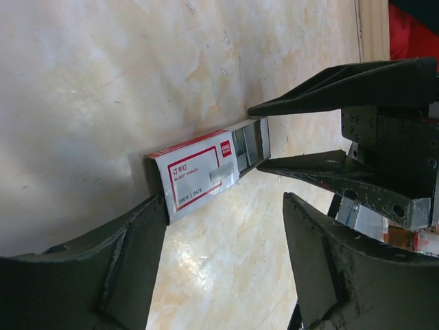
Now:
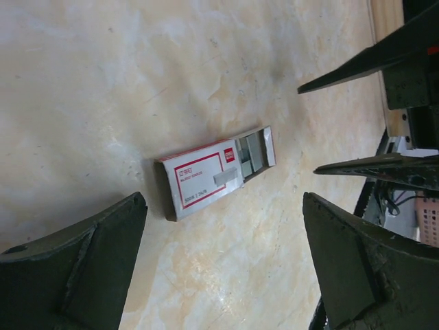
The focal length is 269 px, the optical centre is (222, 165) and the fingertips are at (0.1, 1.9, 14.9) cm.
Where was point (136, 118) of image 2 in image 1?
[91, 107]
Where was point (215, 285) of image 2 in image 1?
[197, 295]
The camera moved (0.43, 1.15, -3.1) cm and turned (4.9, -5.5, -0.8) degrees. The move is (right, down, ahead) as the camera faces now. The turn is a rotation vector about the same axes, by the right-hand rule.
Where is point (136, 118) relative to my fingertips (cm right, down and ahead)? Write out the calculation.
Same point in image 1: (91, 107)
Lens distortion: small
Corrected for the turn = (91, 107) rotated by (-4.9, 5.5, 0.8) degrees = (124, 131)
Parallax in y = 131 − 118 = 13 px
Pixels from centre = 131 − 165 = -34 px
Depth = (focal length × move down − pixels from centre × move ahead) ÷ parallax = (269 × 1.15 − (-34) × (-3.1)) ÷ 13 = (309.35 − 105.4) ÷ 13 = 203.95 ÷ 13 = 15.7 cm
Right of the camera = (x − centre x) × depth ÷ focal length = (136 − 222) × 15.7 ÷ 269 = -5.0 cm
Down from the camera = (y − centre y) × depth ÷ focal length = (118 − 165) × 15.7 ÷ 269 = -2.7 cm
Offset = (right, down, depth) − fingertips = (-5.0, -2.7, 15.7) − (0.1, 1.9, 14.9) = (-5.1, -4.6, 0.8) cm
If I closed now, would that point be between the fingertips? no
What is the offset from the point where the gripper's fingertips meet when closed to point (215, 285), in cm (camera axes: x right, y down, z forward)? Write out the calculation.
Same point in image 1: (197, 295)
Lens distortion: small
Corrected for the turn = (197, 295) rotated by (-4.9, 5.5, 0.8) degrees = (220, 324)
Parallax in y = 324 − 285 = 39 px
Pixels from centre = 324 − 165 = 159 px
Depth = (focal length × move down − pixels from centre × move ahead) ÷ parallax = (269 × 1.15 − 159 × (-3.1)) ÷ 39 = (309.35 − (-492.9)) ÷ 39 = 802.25 ÷ 39 = 20.6 cm
Right of the camera = (x − centre x) × depth ÷ focal length = (215 − 222) × 20.6 ÷ 269 = -0.5 cm
Down from the camera = (y − centre y) × depth ÷ focal length = (285 − 165) × 20.6 ÷ 269 = 9.2 cm
Offset = (right, down, depth) − fingertips = (-0.5, 9.2, 20.6) − (0.1, 1.9, 14.9) = (-0.6, 7.3, 5.7) cm
If I closed now, would that point be between the fingertips? no
